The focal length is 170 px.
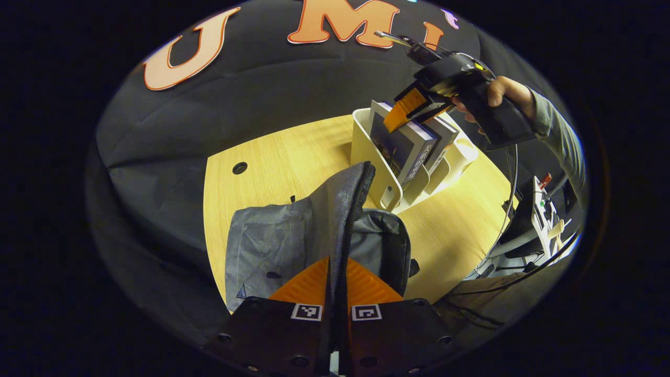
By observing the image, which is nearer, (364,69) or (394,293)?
(394,293)

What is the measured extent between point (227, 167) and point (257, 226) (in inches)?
13.40

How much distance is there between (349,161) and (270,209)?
0.980ft

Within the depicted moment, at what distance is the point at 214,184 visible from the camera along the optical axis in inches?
18.80

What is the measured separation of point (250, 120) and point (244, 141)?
0.107 metres

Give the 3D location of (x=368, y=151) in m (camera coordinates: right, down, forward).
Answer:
(0.080, -0.104, 0.374)

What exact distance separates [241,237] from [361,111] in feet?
1.469

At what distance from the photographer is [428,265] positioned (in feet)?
1.114

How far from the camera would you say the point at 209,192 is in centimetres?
45.7

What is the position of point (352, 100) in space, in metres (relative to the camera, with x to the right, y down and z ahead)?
(0.077, -0.422, 0.596)

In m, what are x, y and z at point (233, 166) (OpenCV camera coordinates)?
(-0.366, -0.102, 0.525)

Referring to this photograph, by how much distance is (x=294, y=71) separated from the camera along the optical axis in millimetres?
399

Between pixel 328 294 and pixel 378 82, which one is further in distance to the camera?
pixel 378 82

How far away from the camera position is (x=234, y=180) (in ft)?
1.594

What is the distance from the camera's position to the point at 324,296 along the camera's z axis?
0.081 meters

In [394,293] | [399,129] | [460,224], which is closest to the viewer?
[394,293]

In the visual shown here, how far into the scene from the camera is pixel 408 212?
42.6cm

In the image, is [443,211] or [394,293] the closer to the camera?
[394,293]

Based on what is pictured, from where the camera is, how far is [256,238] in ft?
1.065

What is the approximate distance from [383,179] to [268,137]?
19.44 inches

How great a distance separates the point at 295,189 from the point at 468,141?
51.8cm

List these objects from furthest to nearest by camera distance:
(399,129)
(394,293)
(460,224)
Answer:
(460,224) > (399,129) > (394,293)

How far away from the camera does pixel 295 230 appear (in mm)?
346
